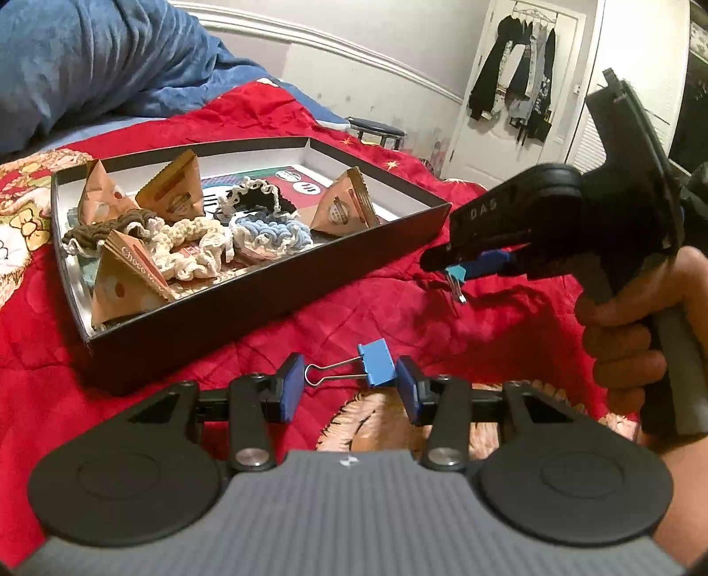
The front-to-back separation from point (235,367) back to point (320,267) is 3.9 centimetres.
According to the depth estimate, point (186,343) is 13.8 centimetres from the camera.
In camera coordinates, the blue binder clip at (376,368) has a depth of 15.8 centimetres.
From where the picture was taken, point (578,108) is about 162.1 centimetres away.
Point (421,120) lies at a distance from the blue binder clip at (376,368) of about 255.6 centimetres.
